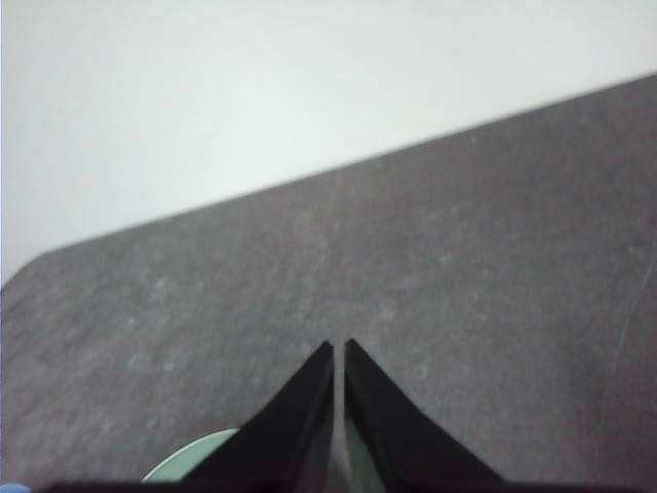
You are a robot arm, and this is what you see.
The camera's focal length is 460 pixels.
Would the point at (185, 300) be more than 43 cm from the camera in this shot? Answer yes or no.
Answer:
Yes.
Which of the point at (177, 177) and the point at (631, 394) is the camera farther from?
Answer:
I'd go with the point at (177, 177).
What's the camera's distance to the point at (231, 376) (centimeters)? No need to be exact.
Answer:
I'd say 47 cm.
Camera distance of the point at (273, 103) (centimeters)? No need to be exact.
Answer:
Approximately 68 cm.
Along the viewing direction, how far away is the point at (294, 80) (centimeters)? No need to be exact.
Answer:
65 cm, roughly.
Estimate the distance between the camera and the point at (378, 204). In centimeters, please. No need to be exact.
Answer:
Somewhere near 61 cm.
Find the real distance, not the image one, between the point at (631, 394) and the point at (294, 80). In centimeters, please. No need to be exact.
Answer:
roughly 54 cm
